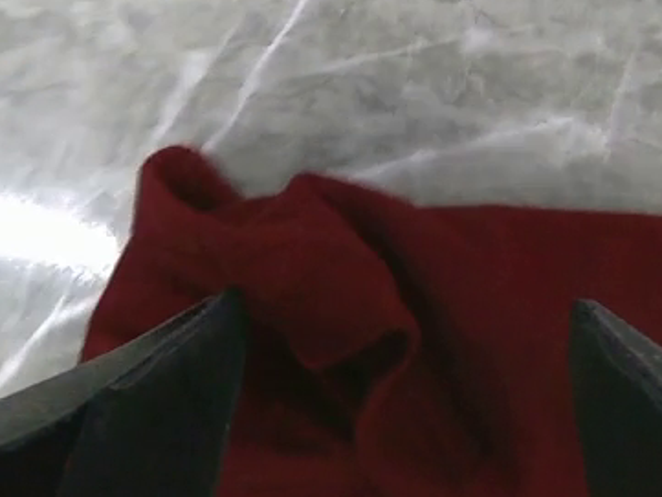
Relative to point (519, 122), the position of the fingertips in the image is lower.
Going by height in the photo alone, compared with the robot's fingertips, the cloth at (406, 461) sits lower.
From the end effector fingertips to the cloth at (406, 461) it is 71 millimeters.
